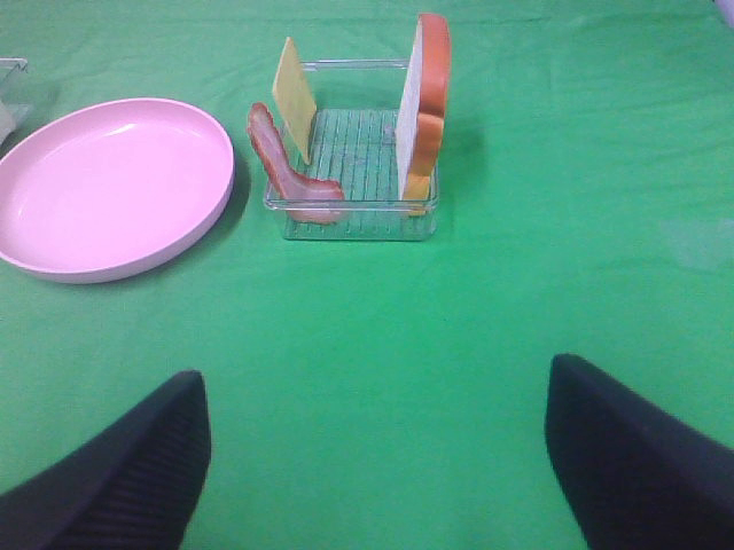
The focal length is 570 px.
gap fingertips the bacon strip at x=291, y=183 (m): 0.365
